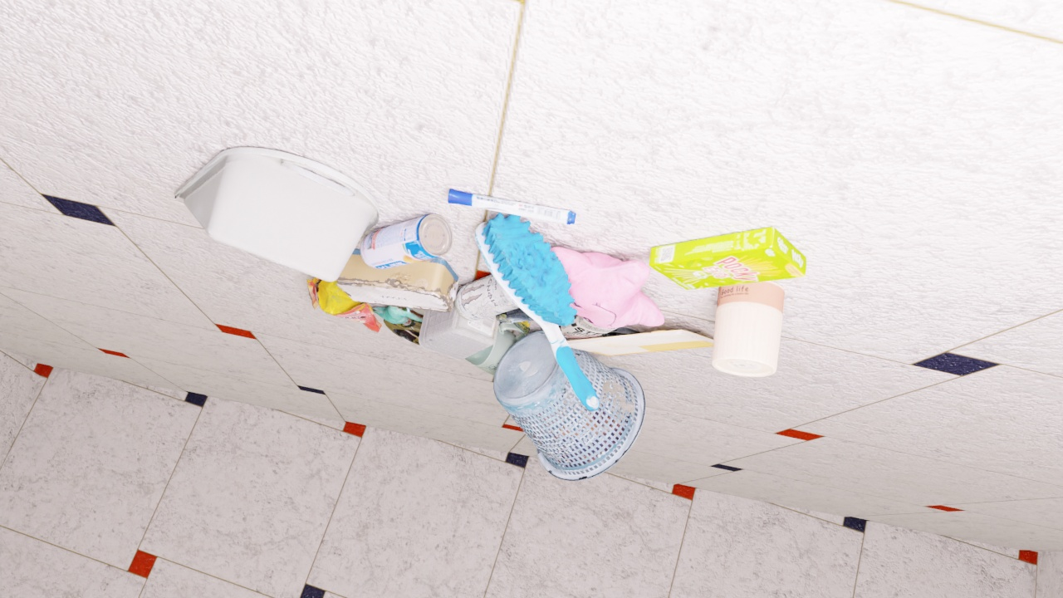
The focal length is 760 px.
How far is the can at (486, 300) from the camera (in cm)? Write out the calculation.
Endpoints: (455, 301), (517, 307)
Real size: about 9.1 cm
Size in pixels = sqrt((517 - 455)^2 + (307 - 301)^2) = 62 px
Distance = focal length * real size / size in pixels = 760 * 9.1 / 62 = 111.5 cm
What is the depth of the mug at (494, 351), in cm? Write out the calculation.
Endpoints: (526, 320), (483, 370)
Real size: about 11.4 cm
Size in pixels = sqrt((526 - 483)^2 + (370 - 320)^2) = 66 px
Distance = focal length * real size / size in pixels = 760 * 11.4 / 66 = 131.3 cm
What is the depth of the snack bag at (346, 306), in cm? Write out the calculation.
Endpoints: (307, 285), (382, 324)
Real size: about 14.3 cm
Size in pixels = sqrt((382 - 307)^2 + (324 - 285)^2) = 85 px
Distance = focal length * real size / size in pixels = 760 * 14.3 / 85 = 127.9 cm
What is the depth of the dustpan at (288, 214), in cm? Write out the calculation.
Endpoints: (193, 174), (362, 237)
Real size: about 23.1 cm
Size in pixels = sqrt((362 - 193)^2 + (237 - 174)^2) = 180 px
Distance = focal length * real size / size in pixels = 760 * 23.1 / 180 = 97.5 cm
